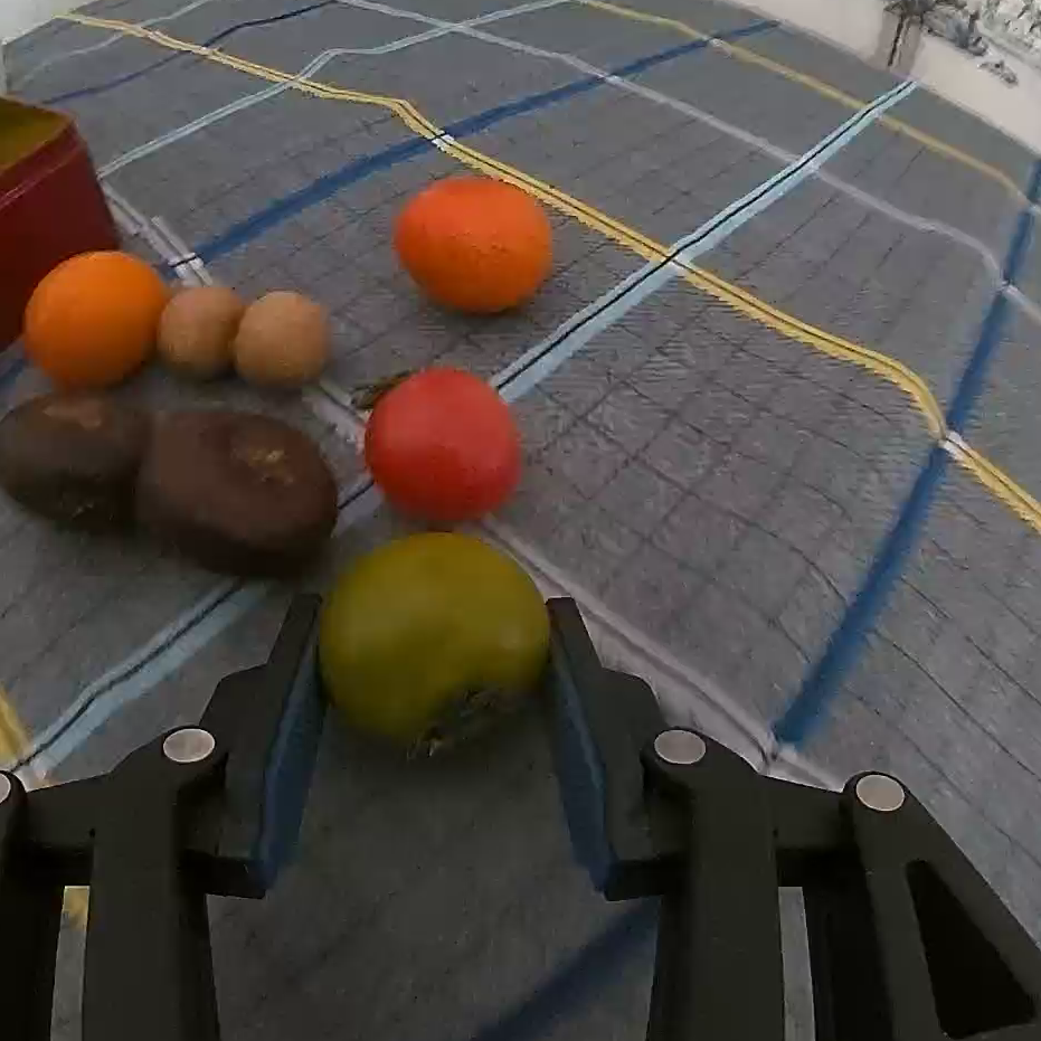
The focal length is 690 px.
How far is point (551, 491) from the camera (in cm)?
14.9
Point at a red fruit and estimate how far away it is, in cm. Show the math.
Location: (442, 443)
Endpoints: (408, 377), (477, 516)
Apparent size = √((477 − 408)² + (516 − 377)²) = 155 px
True size ≈ 3.1 cm
Depth = focal length × true size / apparent size = 690 × 3.1 / 155 = 13.8 cm
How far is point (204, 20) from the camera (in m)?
0.38
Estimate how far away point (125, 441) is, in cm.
13.5
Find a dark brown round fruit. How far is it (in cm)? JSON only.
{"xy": [237, 489], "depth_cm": 12.3}
